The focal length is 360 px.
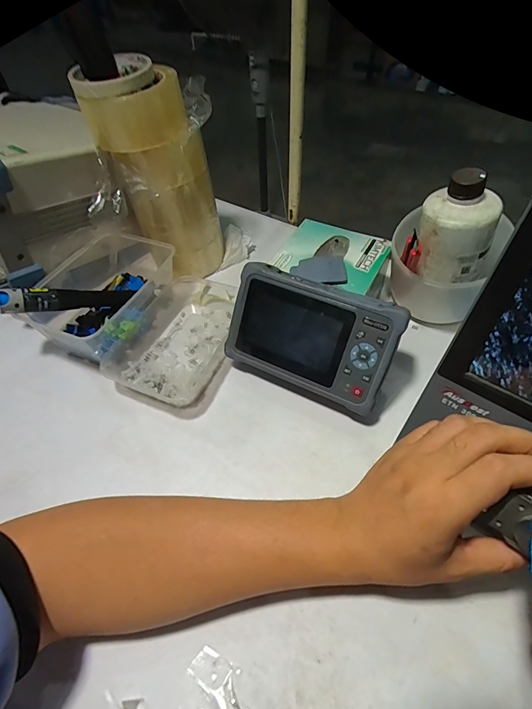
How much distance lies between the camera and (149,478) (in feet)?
1.15

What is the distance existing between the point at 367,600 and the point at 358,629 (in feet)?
0.07

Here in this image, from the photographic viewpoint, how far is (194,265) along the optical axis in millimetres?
516

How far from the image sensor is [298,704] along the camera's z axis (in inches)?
9.75

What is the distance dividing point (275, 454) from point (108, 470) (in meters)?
0.17

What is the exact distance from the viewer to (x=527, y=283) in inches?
8.28

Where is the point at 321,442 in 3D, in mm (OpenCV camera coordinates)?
(56, 89, 367)

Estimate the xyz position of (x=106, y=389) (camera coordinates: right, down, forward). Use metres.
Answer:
(-0.181, 0.040, 0.413)

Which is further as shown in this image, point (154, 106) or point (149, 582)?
point (154, 106)

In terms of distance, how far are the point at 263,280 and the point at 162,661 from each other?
1.066 feet

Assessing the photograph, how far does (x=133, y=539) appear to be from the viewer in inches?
9.82

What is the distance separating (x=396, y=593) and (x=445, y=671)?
0.169ft

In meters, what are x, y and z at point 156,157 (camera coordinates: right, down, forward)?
(-0.119, -0.213, 0.394)

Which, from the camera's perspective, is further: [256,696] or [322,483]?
[322,483]

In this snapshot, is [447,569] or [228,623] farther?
[228,623]

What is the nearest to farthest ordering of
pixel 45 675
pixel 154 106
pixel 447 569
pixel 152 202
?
pixel 447 569 < pixel 45 675 < pixel 154 106 < pixel 152 202

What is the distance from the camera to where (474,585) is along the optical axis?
0.28 metres

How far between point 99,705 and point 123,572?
0.10 meters

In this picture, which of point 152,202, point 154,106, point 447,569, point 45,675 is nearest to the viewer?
point 447,569

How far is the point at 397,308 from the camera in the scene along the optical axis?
332 mm

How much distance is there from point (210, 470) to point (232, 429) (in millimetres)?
47

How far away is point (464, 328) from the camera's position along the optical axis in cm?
23.8

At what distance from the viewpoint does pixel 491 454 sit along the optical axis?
21.6 centimetres
